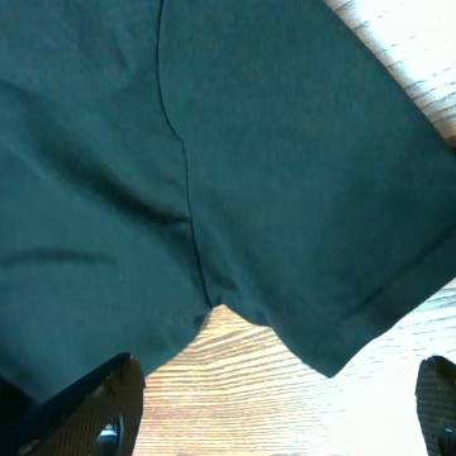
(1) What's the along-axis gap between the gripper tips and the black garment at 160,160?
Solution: 132 mm
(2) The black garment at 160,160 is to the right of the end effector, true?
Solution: nope
